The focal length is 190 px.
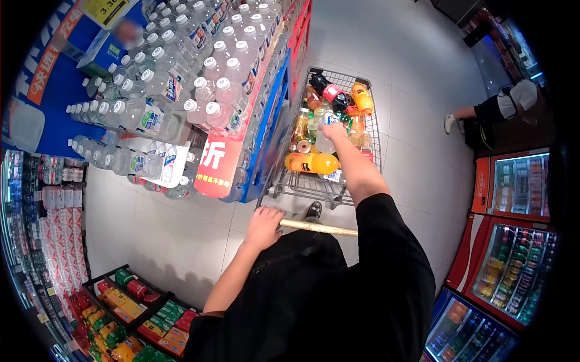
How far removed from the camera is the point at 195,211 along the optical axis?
1.474 m

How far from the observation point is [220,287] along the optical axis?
42.4 cm

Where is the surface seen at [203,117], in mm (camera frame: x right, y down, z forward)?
(-201, -178, 437)

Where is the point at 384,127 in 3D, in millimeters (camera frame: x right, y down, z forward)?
(987, -538, 1488)

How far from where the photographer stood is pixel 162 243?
1574mm

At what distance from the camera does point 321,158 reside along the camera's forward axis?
0.732m

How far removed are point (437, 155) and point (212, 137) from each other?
2.166 meters

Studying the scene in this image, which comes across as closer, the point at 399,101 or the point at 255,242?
the point at 255,242

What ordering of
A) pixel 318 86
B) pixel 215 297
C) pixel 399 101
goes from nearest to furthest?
pixel 215 297, pixel 318 86, pixel 399 101

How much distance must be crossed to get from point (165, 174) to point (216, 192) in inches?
7.91

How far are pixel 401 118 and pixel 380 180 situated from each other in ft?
5.161

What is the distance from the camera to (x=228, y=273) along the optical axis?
45.0 cm

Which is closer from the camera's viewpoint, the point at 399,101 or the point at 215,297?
the point at 215,297

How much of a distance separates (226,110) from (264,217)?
13.16 inches

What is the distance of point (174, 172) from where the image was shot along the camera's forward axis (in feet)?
1.781

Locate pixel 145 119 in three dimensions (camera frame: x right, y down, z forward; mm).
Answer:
(-315, -153, 329)

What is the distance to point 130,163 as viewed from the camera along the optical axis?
38.5 cm

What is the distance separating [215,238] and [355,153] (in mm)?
1399

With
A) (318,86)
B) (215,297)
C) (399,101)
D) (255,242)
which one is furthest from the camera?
(399,101)

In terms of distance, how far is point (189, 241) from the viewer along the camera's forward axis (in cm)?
151.0

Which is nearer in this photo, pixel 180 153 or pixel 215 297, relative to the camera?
pixel 215 297

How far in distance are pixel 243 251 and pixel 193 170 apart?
32.3 cm

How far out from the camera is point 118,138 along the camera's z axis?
56.5 cm
